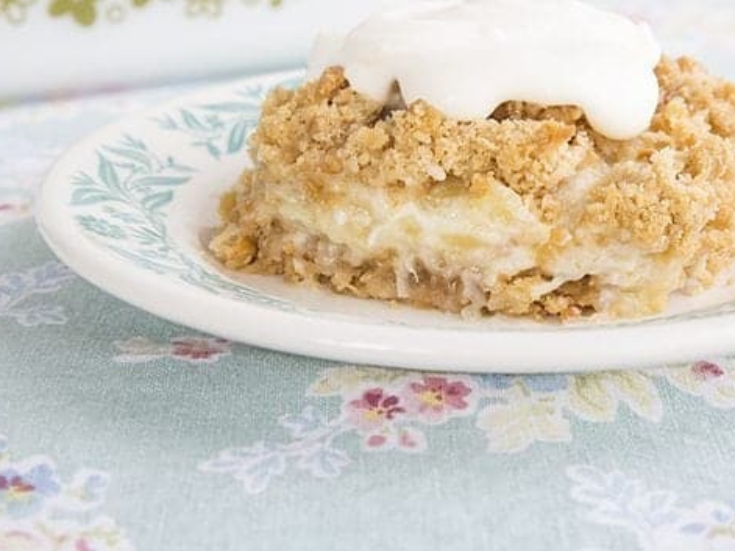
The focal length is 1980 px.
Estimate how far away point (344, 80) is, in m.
0.40
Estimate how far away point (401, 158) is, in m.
0.38
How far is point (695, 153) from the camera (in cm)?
39.2
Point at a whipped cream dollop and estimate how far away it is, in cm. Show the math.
Location: (504, 56)
Edge pixels: (314, 44), (654, 66)
Apparent span = √((654 − 314)² + (66 − 44)²) = 341 px
Physical span ≈ 6.7 cm
Depth = focal length × physical span ÷ apparent span = 1980 × 6.7 ÷ 341 = 38.9 cm
